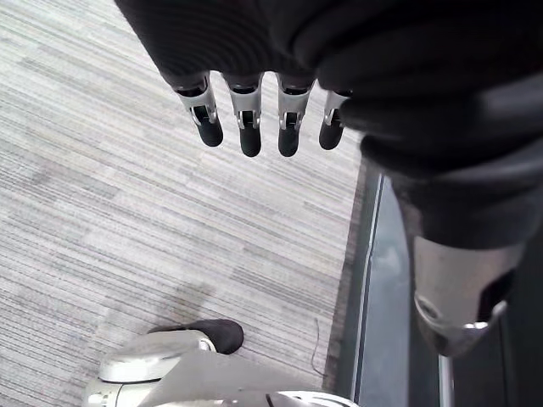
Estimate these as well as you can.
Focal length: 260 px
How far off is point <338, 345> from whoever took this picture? 23.6 inches.
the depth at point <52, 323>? 18.9 inches.
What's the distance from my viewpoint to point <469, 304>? 3.1 inches.
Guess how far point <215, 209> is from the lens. 26.1 inches.
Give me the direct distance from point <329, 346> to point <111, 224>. 22.4 inches.
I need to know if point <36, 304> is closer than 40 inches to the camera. Yes.
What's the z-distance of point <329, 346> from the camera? 23.4 inches.
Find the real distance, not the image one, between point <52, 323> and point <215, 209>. 15.2 inches.
